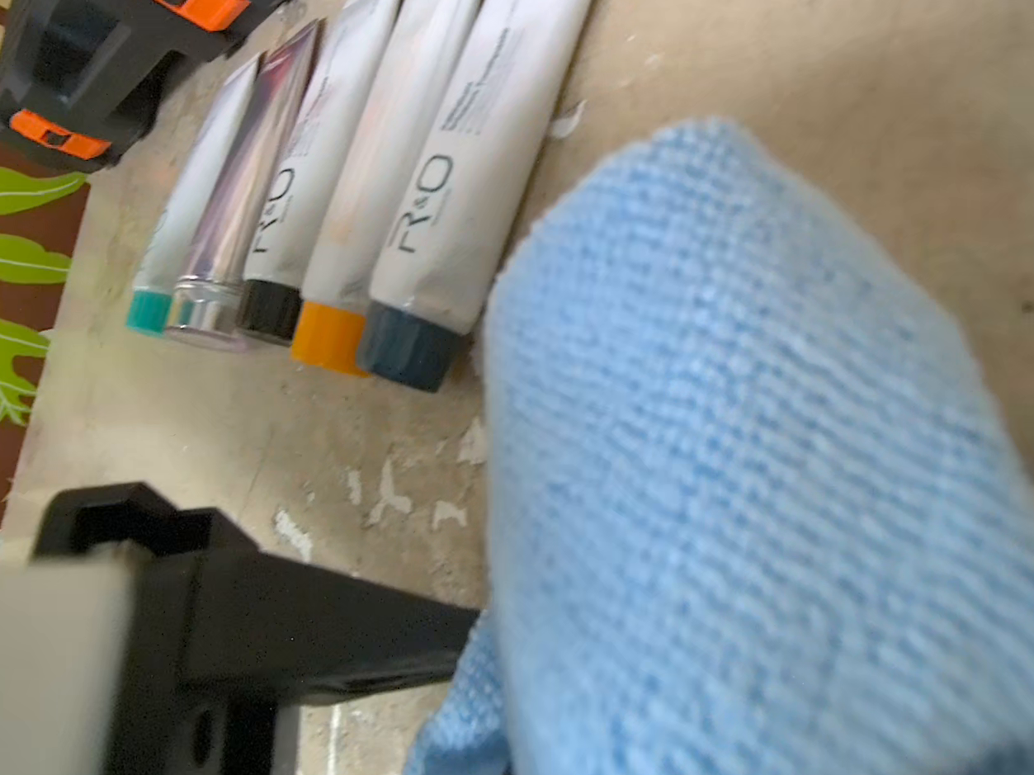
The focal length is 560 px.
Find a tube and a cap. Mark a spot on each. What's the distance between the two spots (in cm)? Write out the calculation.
Tube: pixel (450, 226), depth ≈ 15.8 cm
Cap: pixel (407, 347), depth ≈ 15.9 cm
Gap in the image plane ≈ 3.4 cm
Depth gap = 15.9 − 15.8 = 0.1 cm
Total distance = √(gap in the image plane² + depth gap²) = √(3.4² + 0.1²) = 3.4 cm
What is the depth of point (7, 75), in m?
0.380
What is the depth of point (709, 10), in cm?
14.9
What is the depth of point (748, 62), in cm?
13.9
